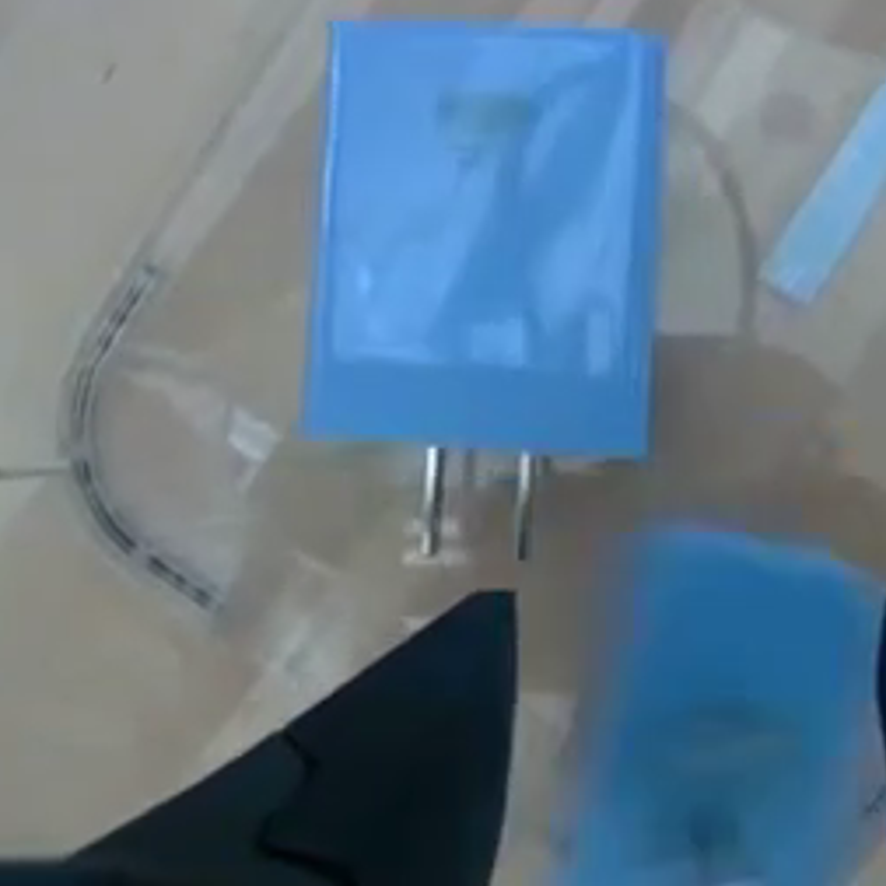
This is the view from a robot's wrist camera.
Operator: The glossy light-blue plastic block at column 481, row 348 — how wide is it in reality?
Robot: Close to 4 centimetres.
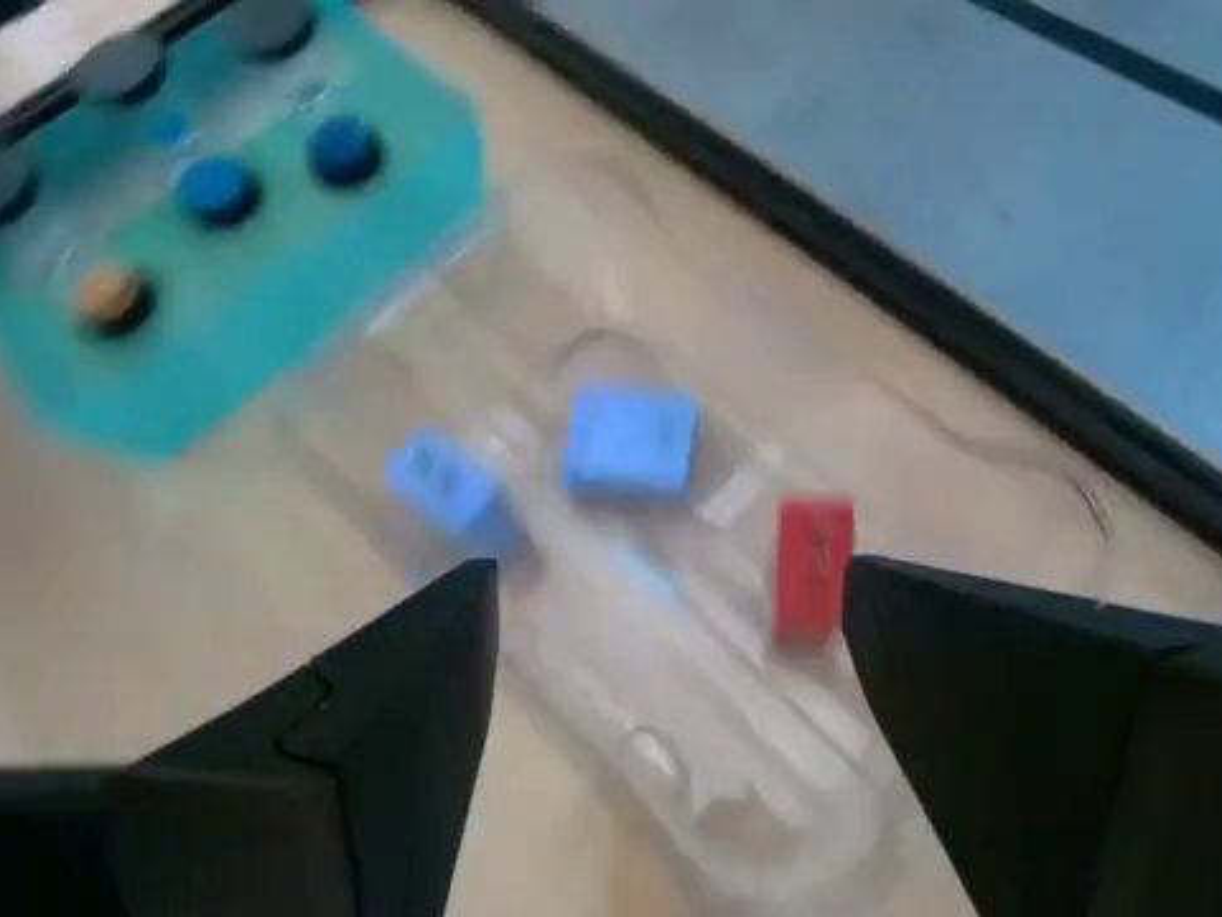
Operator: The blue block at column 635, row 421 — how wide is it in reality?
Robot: Close to 5 centimetres.
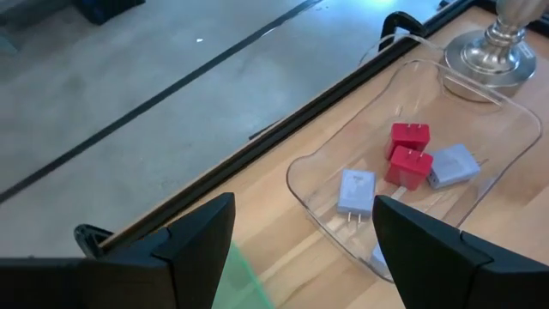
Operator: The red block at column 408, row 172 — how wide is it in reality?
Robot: Close to 5 centimetres.
